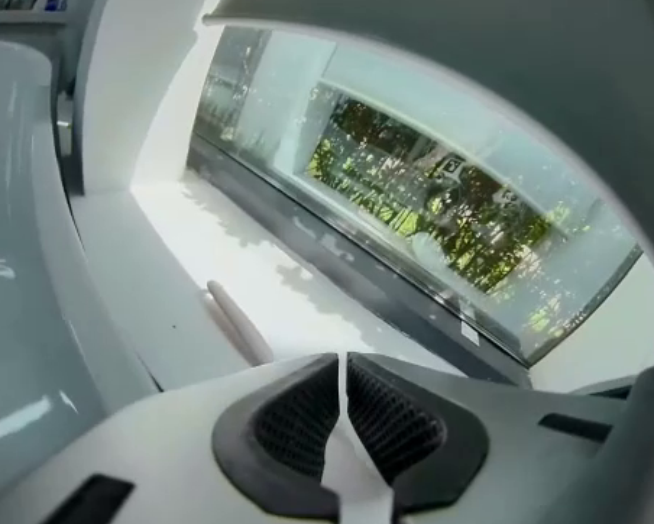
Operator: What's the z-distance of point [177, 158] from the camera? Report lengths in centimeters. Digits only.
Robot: 37.9
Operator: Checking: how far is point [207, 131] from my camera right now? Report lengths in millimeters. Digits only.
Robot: 585
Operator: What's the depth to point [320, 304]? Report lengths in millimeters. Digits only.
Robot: 330
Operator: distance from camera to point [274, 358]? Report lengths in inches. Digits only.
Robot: 9.2
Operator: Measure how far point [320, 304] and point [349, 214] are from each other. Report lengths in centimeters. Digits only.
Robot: 26.9
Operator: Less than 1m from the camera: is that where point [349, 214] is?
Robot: Yes.
